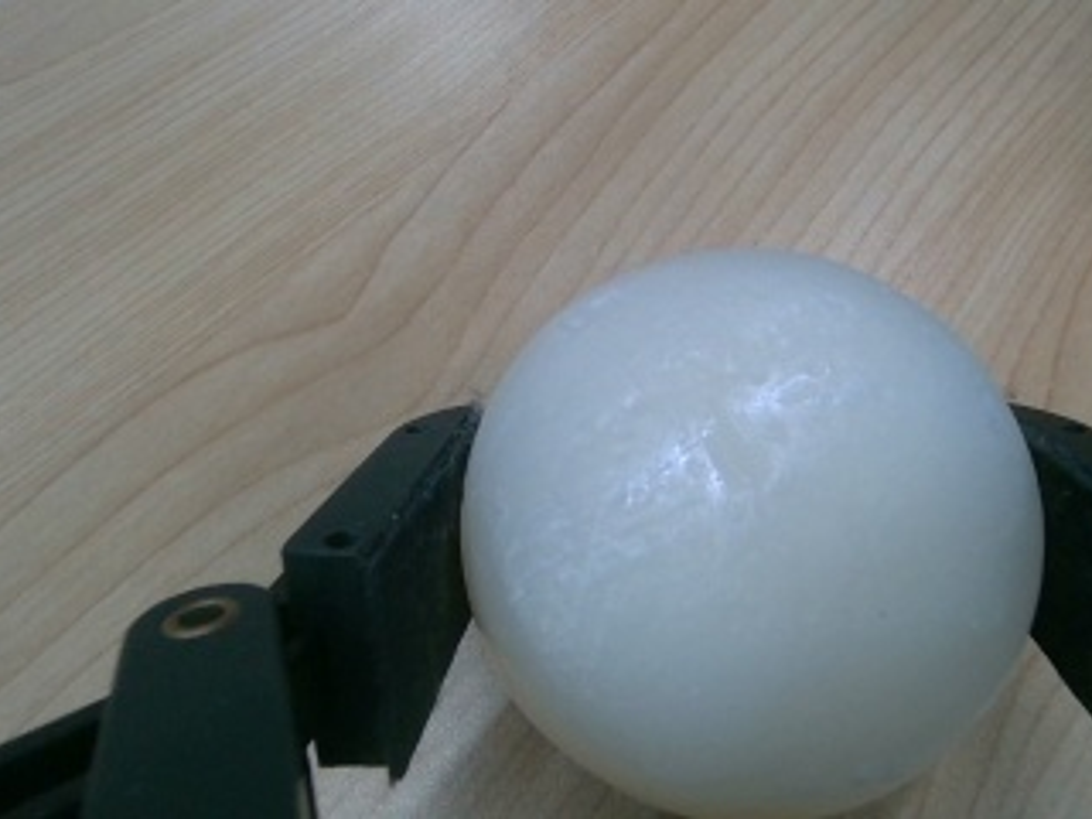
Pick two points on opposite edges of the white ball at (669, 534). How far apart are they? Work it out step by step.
Real size ~ 5.8 cm
Opposite edges: (465, 534), (1039, 534)
Size in the image = 1039 - 465 = 574 px
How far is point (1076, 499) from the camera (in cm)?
7.9
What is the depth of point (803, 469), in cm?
6.9
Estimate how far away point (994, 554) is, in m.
0.071
